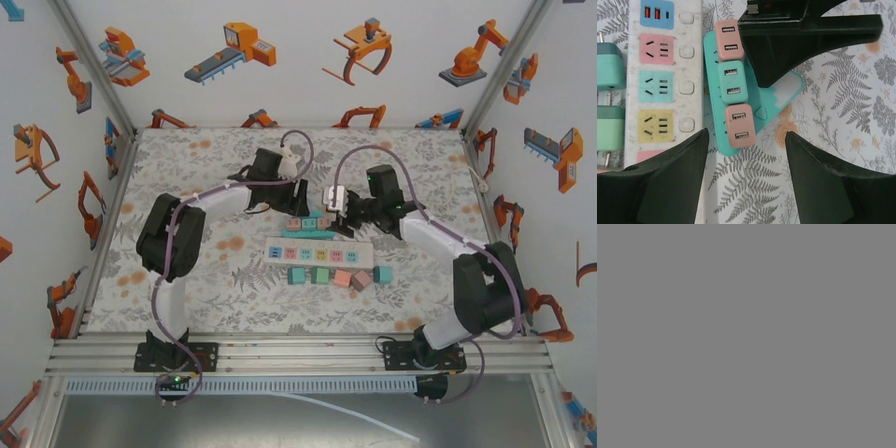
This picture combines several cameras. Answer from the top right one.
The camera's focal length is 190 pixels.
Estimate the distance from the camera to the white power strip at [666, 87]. 8.1 inches
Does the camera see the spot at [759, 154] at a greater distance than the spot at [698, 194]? yep
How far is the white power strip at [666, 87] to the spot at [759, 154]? 5.8 inches
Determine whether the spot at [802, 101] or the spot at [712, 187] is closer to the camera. the spot at [712, 187]
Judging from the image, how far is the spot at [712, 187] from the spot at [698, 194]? 4.8 inches
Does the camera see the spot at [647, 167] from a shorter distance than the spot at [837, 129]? yep
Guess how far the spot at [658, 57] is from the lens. 8.2 inches
